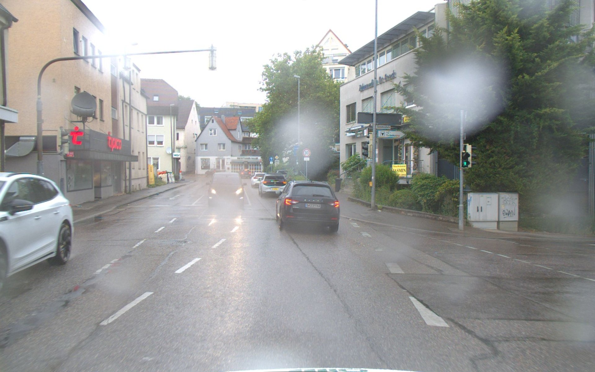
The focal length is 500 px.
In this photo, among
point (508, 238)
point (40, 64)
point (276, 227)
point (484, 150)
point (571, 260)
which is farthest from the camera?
point (40, 64)

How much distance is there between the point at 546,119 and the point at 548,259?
31.4 feet

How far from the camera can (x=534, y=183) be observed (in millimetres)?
20405

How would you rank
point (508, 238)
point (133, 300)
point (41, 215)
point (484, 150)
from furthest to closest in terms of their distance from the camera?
point (484, 150), point (508, 238), point (41, 215), point (133, 300)

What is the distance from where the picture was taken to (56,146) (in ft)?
74.4

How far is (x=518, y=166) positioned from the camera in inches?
800

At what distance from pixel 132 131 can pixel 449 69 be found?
25.0m

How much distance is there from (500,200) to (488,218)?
46.7 inches

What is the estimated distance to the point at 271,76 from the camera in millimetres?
51477

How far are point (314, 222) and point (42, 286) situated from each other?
7.93m

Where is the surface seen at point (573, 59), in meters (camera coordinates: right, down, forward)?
(11.03, -4.78, 20.36)

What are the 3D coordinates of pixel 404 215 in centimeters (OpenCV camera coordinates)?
(434, 131, 2118)

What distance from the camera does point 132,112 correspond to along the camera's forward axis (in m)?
37.8

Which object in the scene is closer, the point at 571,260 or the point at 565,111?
the point at 571,260

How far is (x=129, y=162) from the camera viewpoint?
36160 millimetres

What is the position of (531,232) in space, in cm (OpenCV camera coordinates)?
(894, 185, 1954)

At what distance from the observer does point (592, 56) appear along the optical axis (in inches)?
842

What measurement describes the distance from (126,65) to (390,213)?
12182 mm

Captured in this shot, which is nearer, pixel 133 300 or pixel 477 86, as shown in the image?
pixel 133 300

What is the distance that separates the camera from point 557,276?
923cm

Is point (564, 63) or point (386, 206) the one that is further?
point (386, 206)

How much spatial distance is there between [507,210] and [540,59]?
578 centimetres

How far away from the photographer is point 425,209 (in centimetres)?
2536
